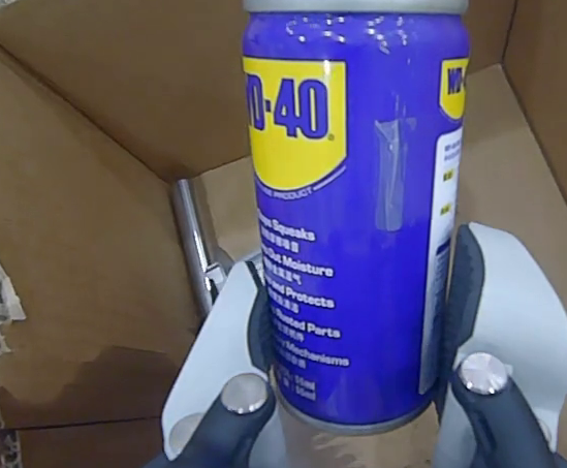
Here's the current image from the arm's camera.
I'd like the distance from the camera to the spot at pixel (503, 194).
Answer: 26.7 cm
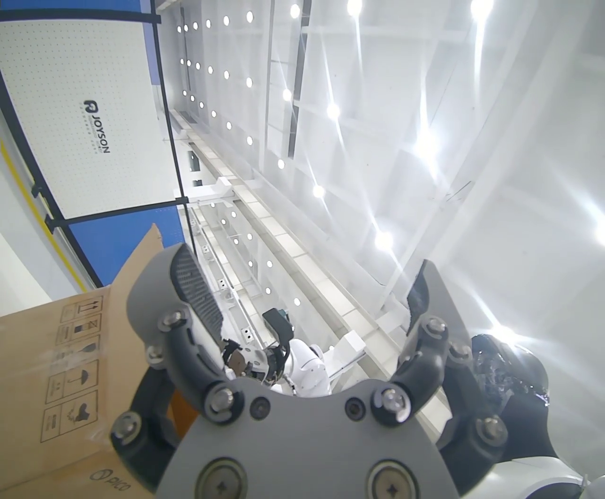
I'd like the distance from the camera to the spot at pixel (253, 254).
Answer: 942.1 cm
